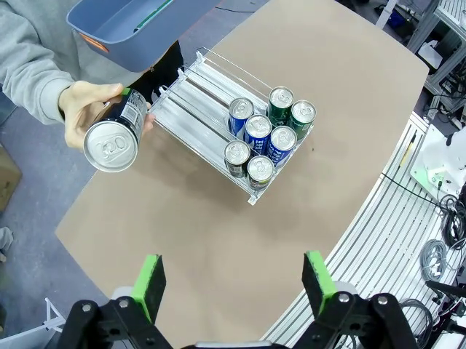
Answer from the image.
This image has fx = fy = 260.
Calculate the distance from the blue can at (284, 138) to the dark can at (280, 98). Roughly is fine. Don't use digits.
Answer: eighty-nine millimetres
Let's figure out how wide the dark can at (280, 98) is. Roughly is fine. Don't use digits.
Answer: forty-five millimetres
